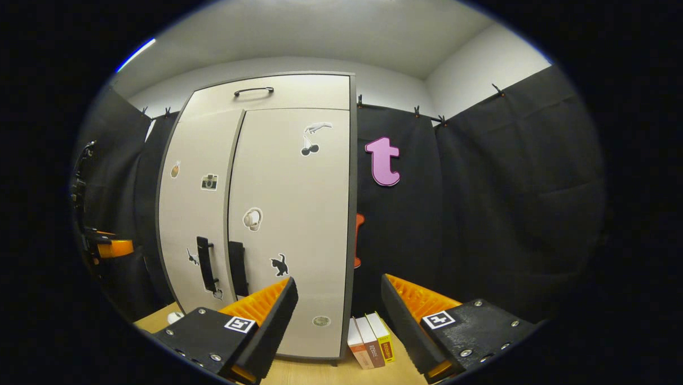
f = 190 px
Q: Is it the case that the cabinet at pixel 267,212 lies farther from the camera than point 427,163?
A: no
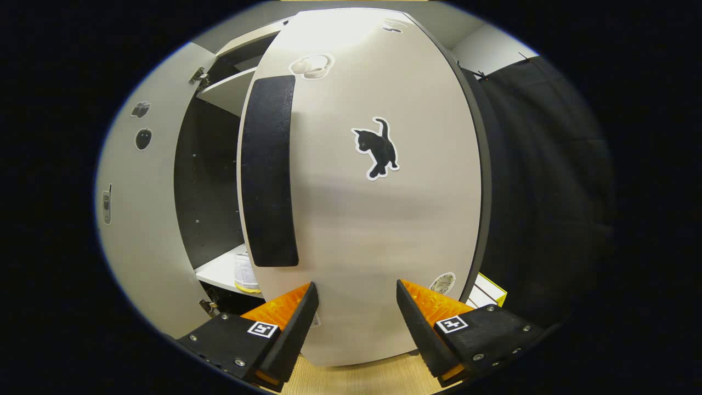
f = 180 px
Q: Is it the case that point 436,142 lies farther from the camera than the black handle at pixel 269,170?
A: yes
